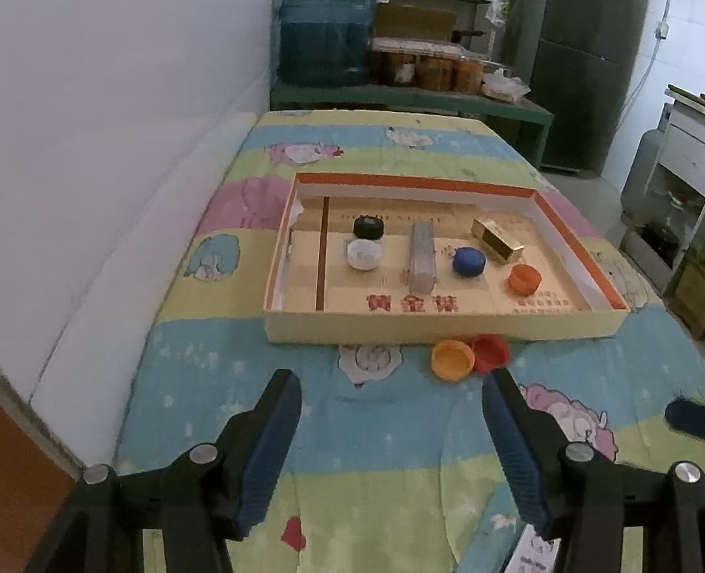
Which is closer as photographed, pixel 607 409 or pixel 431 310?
pixel 607 409

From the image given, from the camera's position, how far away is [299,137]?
633mm

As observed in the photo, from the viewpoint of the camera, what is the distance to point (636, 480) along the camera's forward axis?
0.204 ft

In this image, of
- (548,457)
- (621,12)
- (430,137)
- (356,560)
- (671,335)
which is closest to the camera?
(548,457)

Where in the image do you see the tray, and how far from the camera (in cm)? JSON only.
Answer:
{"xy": [443, 323], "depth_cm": 26.9}

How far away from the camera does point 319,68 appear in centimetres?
90.7

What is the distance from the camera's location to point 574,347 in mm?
282

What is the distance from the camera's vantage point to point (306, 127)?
67.4 centimetres

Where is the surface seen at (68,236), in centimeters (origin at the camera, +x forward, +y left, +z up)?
(17.3, 16.0, 2.6)

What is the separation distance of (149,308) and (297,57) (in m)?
0.877

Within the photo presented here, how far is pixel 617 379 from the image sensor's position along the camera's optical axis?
256mm

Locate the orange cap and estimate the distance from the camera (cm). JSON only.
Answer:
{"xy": [451, 359], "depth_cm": 26.6}

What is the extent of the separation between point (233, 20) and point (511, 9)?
204.4 cm

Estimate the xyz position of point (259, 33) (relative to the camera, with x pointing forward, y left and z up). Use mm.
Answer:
(646, 201, 500)

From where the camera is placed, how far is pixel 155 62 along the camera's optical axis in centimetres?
25.2

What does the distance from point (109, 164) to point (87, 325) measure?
103mm

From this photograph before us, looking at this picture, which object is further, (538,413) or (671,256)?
(671,256)

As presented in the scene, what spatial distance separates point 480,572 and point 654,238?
5.380 feet

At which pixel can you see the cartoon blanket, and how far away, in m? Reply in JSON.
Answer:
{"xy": [399, 421], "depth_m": 0.233}

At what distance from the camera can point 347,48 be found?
898 mm
